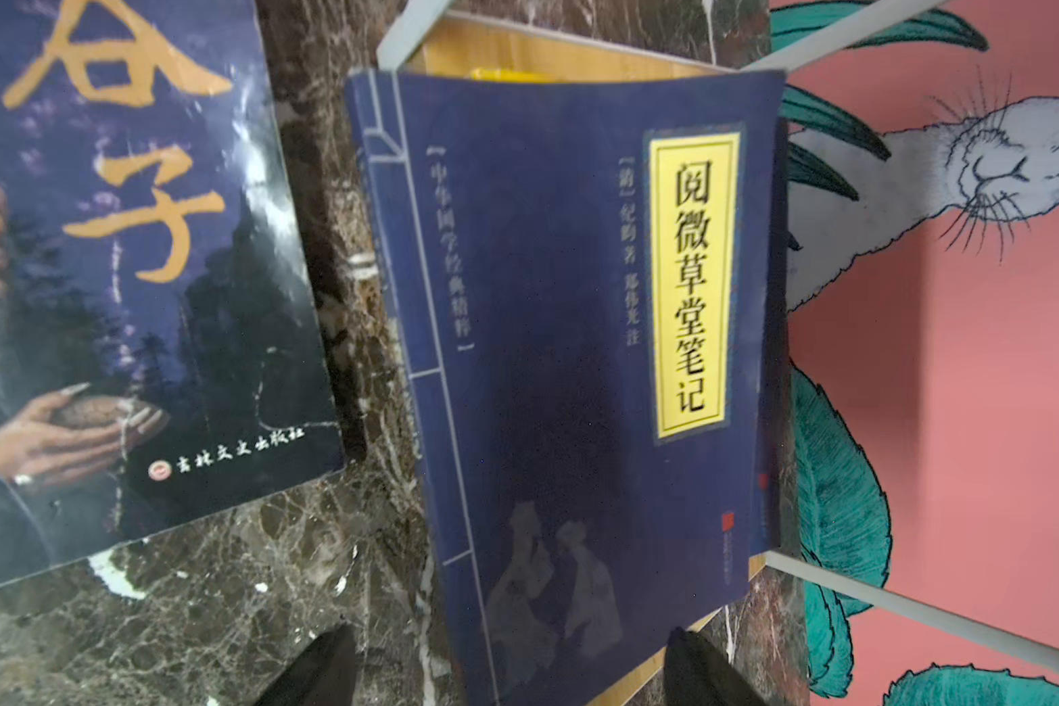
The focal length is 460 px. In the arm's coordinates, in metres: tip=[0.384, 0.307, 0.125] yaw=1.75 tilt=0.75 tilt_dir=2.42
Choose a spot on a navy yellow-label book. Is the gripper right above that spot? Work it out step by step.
Navy yellow-label book: pixel (565, 397)
Spot straight below the gripper: (340, 526)
Offset right in the picture ≈ 0.046 m
Offset up in the picture ≈ 0.049 m
Picture right, in the arm's axes = (cos(yaw), sin(yaw)) = (cos(1.75), sin(1.75)) = (-0.178, 0.984)
Picture up, in the arm's axes = (-sin(yaw), cos(yaw)) = (-0.984, -0.178)
Move = offset right × picture right + offset up × picture up = 0.046 × (-0.178, 0.984) + 0.049 × (-0.984, -0.178) = (-0.056, 0.037) m
New position = tip + move = (0.384, 0.307) + (-0.056, 0.037) = (0.328, 0.344) m
Distance to move = √((-0.056)² + 0.037²) = 0.067 m
Lined up (within 0.02 m)? 0.067 ≥ 0.02, so no
